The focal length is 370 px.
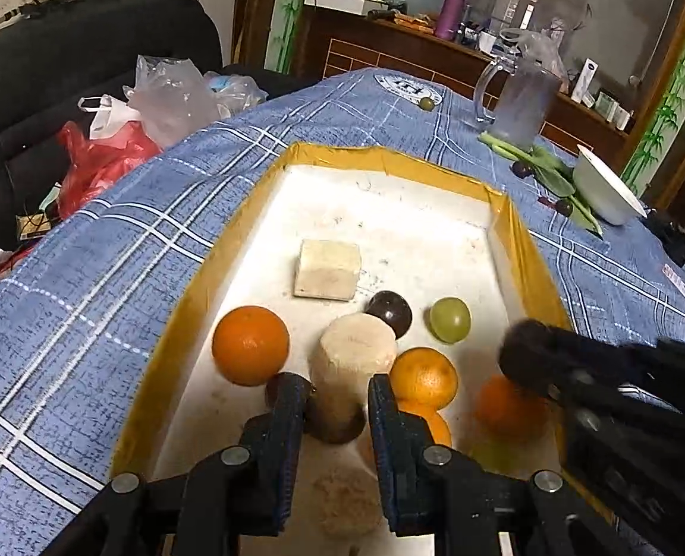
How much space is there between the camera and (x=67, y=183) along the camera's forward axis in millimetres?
454

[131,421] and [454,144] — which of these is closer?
[131,421]

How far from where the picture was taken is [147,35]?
2.505 feet

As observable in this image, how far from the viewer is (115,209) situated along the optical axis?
20.6cm

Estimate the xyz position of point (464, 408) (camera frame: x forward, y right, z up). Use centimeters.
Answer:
(17.8, 6.5, -6.9)

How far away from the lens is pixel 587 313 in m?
0.265

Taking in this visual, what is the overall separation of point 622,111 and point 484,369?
119.7 centimetres

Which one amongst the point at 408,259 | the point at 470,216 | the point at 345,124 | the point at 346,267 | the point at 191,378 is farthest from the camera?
the point at 345,124

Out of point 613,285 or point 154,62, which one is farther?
point 154,62

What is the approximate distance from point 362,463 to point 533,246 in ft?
0.604

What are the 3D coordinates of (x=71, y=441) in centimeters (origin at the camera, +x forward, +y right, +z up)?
(10.9, -11.2, -6.7)

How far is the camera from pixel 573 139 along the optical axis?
0.974 meters

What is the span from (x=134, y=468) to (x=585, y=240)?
1.445ft

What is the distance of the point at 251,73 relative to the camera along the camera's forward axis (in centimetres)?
112.3

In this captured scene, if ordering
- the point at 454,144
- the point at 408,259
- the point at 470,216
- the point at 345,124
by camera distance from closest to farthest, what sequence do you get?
the point at 408,259
the point at 470,216
the point at 345,124
the point at 454,144

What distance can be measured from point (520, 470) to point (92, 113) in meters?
0.986

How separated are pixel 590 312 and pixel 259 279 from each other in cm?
27.3

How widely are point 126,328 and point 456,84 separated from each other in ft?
3.878

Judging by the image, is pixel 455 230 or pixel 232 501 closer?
pixel 232 501

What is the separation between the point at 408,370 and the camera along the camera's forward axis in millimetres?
159

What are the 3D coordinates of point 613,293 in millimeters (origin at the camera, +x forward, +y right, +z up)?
(301, 279, -14)

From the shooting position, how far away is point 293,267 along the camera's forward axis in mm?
221

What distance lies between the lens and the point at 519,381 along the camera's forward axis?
0.462 feet
